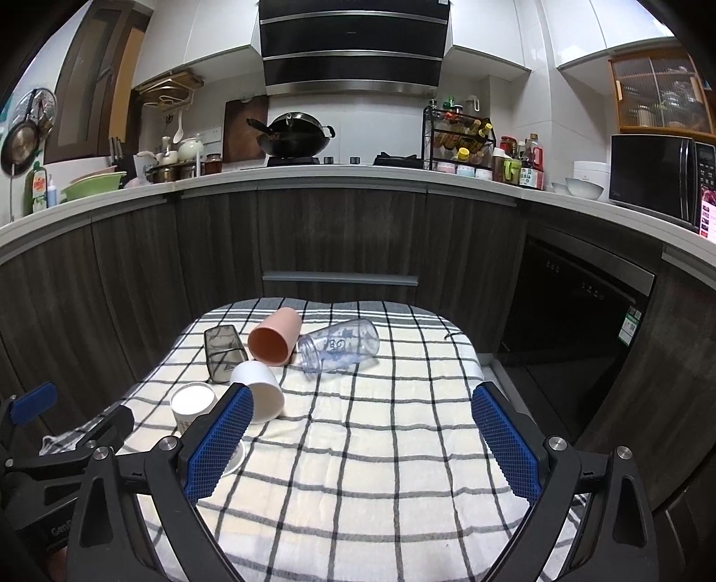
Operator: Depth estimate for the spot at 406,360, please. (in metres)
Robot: around 0.469 m
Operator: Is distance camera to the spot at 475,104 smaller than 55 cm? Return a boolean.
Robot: false
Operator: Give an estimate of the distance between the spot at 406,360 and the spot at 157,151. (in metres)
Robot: around 1.712 m
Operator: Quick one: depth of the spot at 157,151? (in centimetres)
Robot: around 107.0 cm
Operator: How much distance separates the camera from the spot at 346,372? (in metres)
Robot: around 0.435 m
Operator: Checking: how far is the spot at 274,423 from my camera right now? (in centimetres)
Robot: around 32.4 cm
